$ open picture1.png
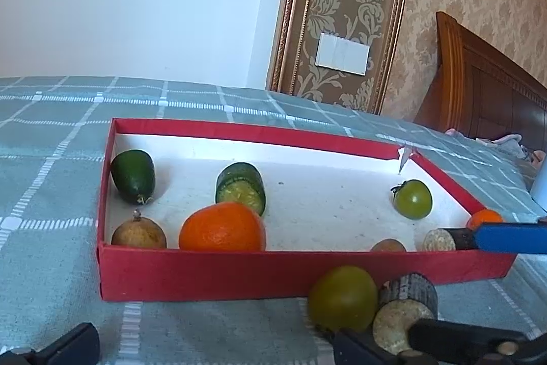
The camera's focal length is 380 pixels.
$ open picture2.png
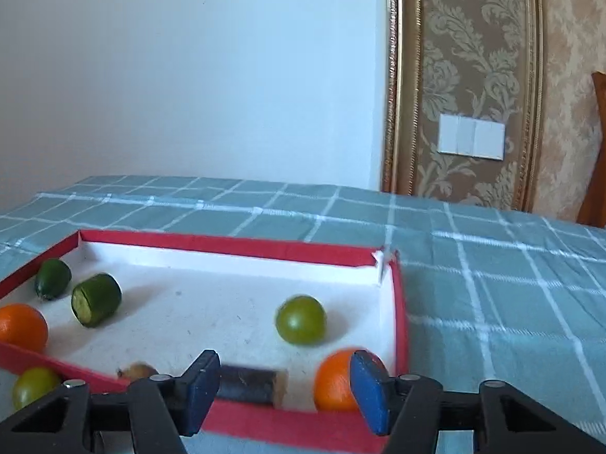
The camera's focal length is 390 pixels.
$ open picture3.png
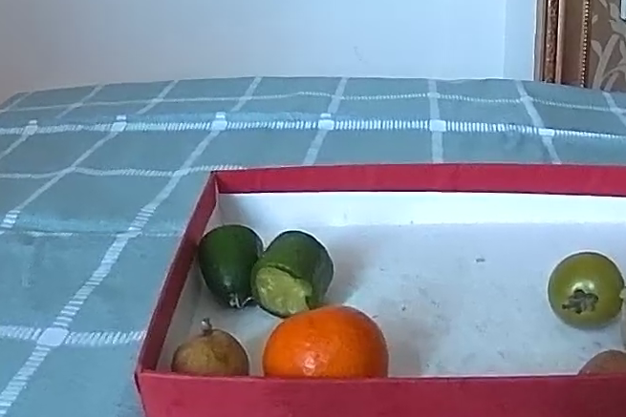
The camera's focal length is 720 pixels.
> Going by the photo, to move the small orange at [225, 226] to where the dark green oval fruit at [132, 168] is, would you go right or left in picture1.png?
Left.
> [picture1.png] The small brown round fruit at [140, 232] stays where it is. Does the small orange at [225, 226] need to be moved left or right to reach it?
Left.
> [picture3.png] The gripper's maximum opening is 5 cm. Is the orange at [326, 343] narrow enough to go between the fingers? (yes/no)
Yes.
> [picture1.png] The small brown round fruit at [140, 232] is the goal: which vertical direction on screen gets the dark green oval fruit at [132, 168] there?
Down.
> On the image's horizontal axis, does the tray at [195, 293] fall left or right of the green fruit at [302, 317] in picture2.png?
Left.
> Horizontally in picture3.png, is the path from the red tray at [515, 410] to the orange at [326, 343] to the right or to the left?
Left.
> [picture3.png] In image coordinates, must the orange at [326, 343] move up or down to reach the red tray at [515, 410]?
Down.
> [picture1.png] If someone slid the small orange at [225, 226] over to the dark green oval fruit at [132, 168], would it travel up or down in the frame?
Up.
